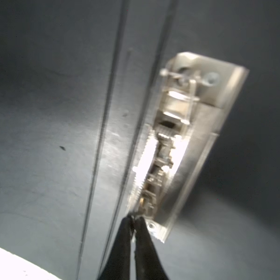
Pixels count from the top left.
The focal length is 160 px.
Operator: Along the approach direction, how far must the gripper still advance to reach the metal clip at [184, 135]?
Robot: 0.3 inches
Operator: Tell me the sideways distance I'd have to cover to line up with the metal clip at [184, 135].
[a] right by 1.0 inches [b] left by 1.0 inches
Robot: [a]
